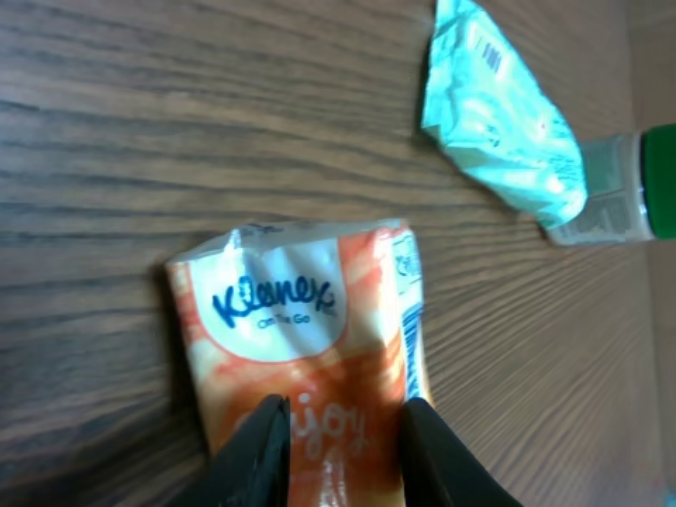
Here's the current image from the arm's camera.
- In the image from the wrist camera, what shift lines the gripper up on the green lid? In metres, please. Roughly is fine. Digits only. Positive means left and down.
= -0.17, +0.00
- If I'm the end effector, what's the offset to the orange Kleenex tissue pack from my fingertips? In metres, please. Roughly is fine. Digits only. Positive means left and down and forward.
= +0.01, -0.02, +0.01
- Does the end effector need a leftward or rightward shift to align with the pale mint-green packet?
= right
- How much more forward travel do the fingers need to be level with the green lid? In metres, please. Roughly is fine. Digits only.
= 0.16
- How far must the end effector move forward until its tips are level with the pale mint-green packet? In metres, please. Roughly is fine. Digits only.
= 0.13
